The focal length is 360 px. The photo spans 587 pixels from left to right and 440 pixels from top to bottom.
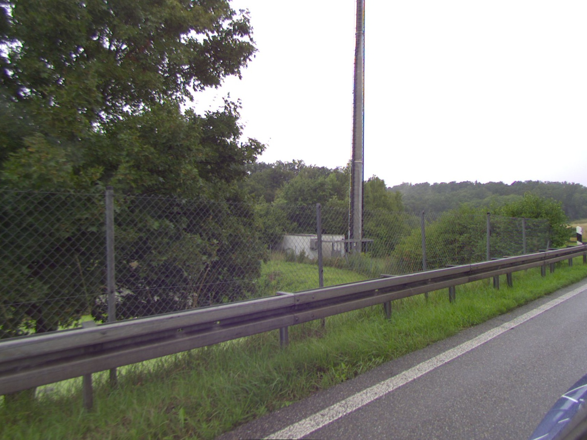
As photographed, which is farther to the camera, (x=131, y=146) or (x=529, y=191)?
(x=529, y=191)

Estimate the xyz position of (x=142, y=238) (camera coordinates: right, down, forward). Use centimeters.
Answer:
(-178, 21, 425)

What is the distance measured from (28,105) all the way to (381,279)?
86.1 ft

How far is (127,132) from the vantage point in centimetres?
387

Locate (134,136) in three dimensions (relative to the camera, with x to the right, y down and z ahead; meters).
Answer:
(-1.95, -0.99, 4.40)

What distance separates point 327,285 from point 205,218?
21.0 meters

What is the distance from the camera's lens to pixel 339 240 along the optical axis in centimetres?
4136

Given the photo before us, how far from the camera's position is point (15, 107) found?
3.72m

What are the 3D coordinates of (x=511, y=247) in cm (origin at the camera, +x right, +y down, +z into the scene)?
(812, 98, 1388)

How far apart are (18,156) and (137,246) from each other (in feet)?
4.30

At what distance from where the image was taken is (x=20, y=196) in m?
3.35

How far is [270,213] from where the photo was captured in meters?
45.0

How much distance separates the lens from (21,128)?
12.5ft

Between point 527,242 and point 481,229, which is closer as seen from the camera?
point 527,242

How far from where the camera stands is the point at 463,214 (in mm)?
16909

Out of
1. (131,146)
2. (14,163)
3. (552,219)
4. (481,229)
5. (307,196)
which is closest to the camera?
(14,163)

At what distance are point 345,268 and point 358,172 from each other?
16.3 meters

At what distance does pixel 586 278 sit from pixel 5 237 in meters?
12.5

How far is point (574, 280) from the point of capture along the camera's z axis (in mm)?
9107

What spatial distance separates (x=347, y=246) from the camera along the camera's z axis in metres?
49.4

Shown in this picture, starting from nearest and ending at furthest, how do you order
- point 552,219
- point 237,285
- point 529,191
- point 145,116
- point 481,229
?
1. point 145,116
2. point 552,219
3. point 529,191
4. point 481,229
5. point 237,285

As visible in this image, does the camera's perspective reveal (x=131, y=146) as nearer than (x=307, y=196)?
Yes

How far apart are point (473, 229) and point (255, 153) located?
12159mm
